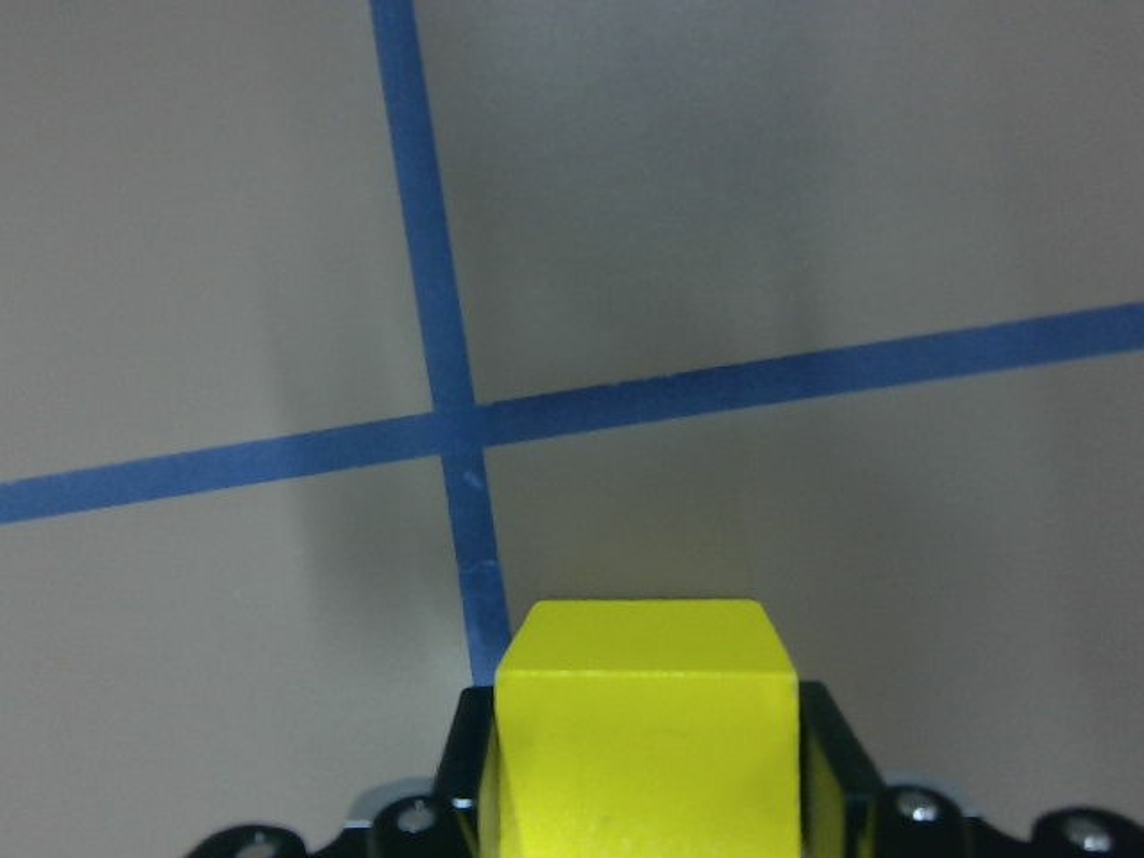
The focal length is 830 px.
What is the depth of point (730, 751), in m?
0.132
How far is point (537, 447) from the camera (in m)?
0.187
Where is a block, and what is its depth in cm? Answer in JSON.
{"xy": [649, 714], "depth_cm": 13.3}
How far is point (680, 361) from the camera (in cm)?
18.3
